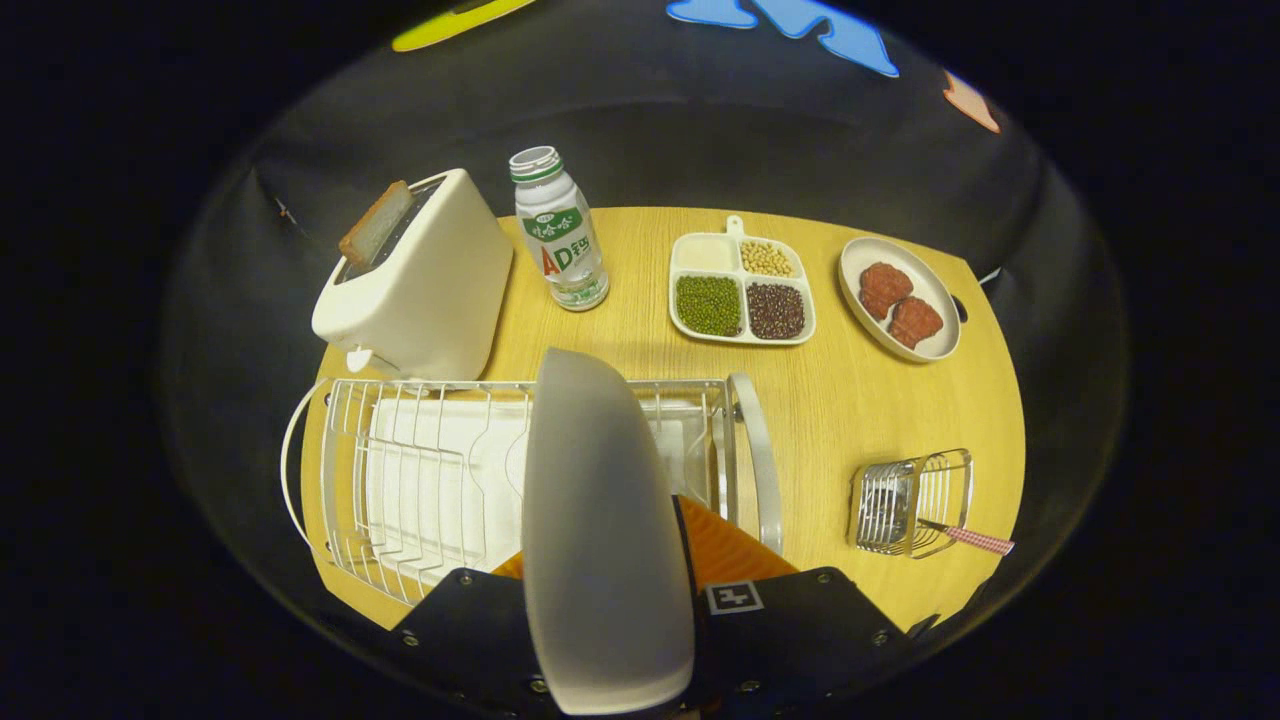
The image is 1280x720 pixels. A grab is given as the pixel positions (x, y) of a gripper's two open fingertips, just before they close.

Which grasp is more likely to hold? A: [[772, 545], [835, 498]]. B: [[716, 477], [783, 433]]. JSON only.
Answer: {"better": "B", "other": "slips"}

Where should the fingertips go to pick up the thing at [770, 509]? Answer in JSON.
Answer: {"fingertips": [[717, 449], [776, 425]]}

